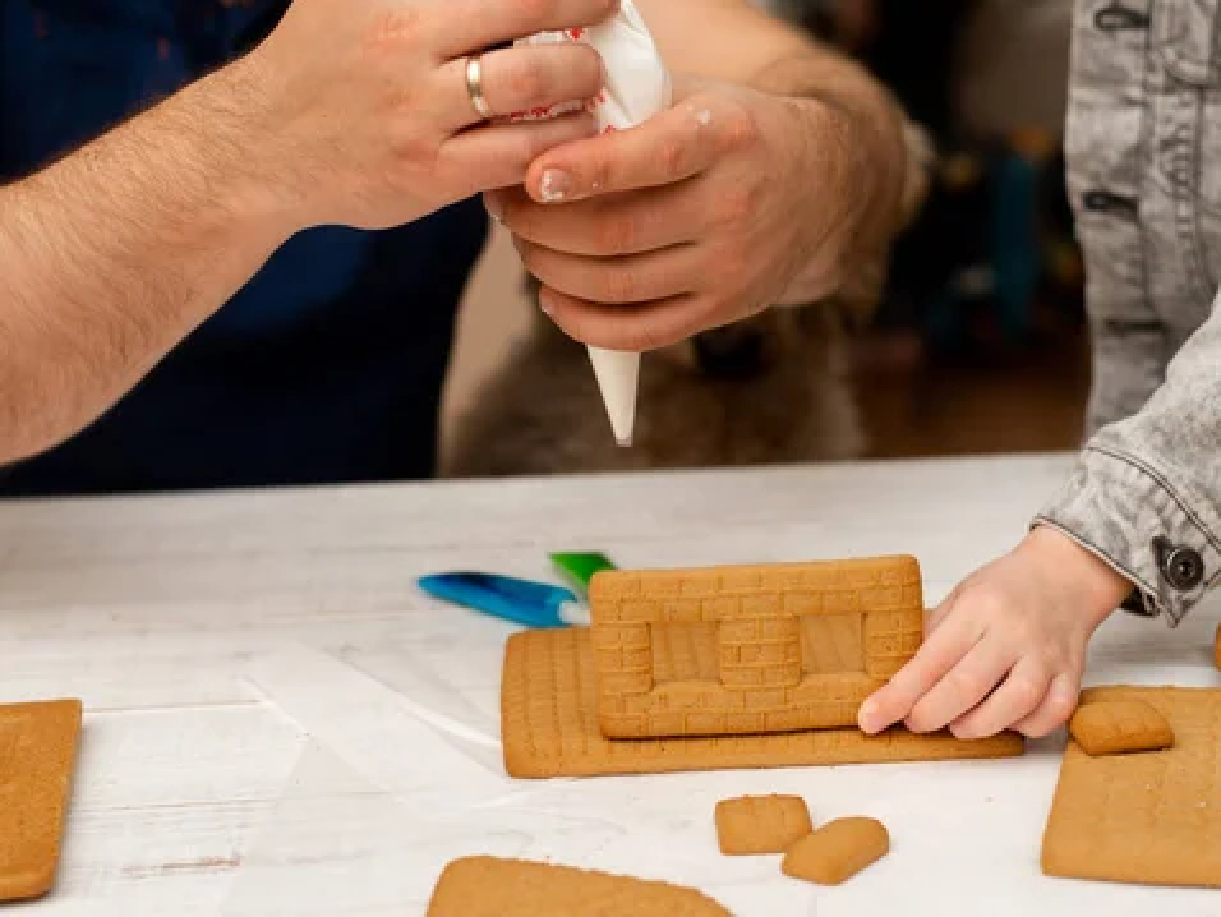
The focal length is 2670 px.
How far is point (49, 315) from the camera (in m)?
1.035
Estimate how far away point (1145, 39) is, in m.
1.145
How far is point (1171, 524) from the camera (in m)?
0.976
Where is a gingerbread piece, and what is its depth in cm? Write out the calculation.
Position in the image: (583, 752)
Opposite edges: (501, 706), (1017, 752)
Span in the image = √((1017 − 501)² + (752 − 706)²) = 518 px
Real span ≈ 18.0 cm
Distance from the camera = focal length × real span / span in the image = 2670 × 18.0 / 518 = 92.8 cm
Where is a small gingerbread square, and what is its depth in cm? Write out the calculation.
Position in the image: (1120, 729)
Opposite edges: (1071, 726), (1173, 734)
Span in the image = √((1173 − 1071)² + (734 − 726)²) = 102 px
Real span ≈ 3.5 cm
Distance from the camera = focal length × real span / span in the image = 2670 × 3.5 / 102 = 91.6 cm
